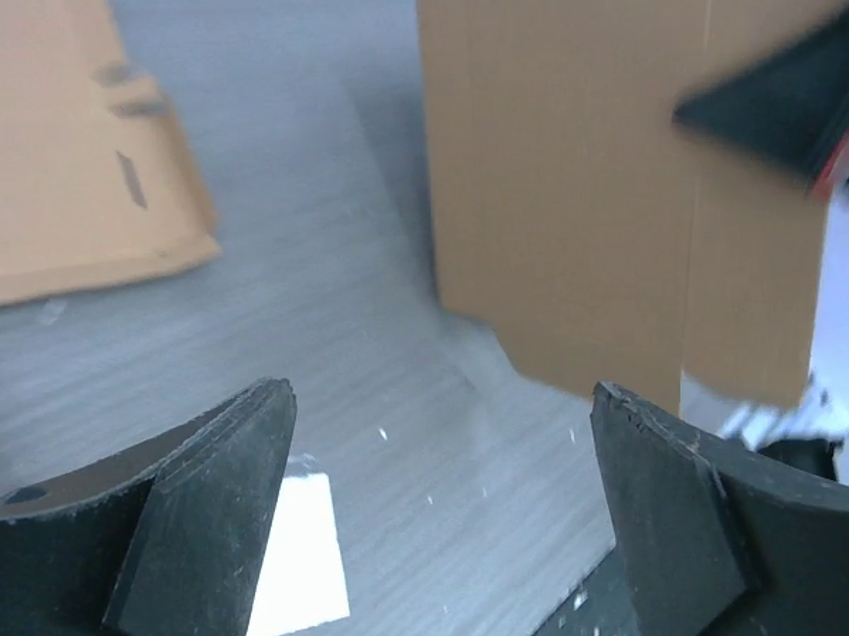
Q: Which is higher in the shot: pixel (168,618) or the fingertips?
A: The fingertips.
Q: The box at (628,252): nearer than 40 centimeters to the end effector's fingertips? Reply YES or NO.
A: YES.
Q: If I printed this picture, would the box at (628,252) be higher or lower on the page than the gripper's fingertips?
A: Higher.
